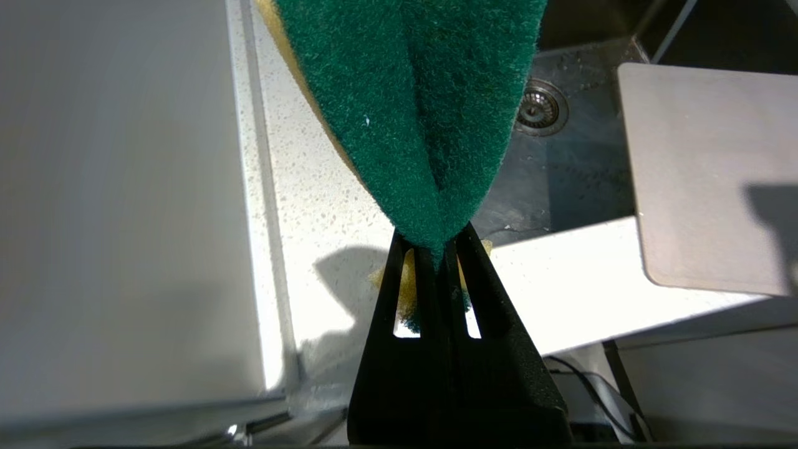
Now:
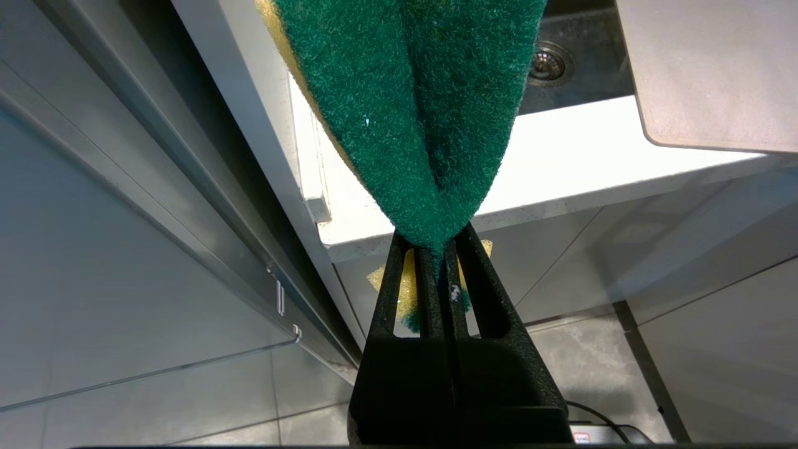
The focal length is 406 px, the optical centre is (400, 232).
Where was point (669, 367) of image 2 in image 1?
[647, 394]
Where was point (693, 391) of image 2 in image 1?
[668, 421]
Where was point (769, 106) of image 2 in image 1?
[775, 231]
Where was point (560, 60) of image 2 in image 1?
[553, 102]
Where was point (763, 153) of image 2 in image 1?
[765, 293]
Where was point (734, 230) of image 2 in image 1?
hidden
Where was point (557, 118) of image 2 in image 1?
[550, 248]
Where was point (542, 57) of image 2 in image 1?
[535, 98]
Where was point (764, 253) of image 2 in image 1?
[749, 317]
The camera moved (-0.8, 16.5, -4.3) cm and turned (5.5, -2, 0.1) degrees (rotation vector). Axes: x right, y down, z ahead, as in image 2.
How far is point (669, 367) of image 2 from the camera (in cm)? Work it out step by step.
Same point in image 1: (647, 394)
Lens distortion: small
Without the rotation = (647, 394) rotated by (-5.5, 2, -0.1) degrees = (679, 445)
Disparity in y = 445 − 367 = 78 px
Pixels from centre = 445 − 232 = 213 px
Depth = (focal length × move down − pixels from centre × move ahead) ÷ disparity = (406 × 16.5 − 213 × (-4.3)) ÷ 78 = (6699 − (-915.9)) ÷ 78 = 7614.9 ÷ 78 = 97.6 cm
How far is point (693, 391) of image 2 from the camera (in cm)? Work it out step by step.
Same point in image 1: (668, 421)
Lens distortion: small
Without the rotation = (668, 421) rotated by (-5.5, 2, -0.1) degrees = (704, 476)
Disparity in y = 476 − 391 = 85 px
Pixels from centre = 476 − 232 = 244 px
Depth = (focal length × move down − pixels from centre × move ahead) ÷ disparity = (406 × 16.5 − 244 × (-4.3)) ÷ 85 = (6699 − (-1049.2)) ÷ 85 = 7748.2 ÷ 85 = 91.2 cm
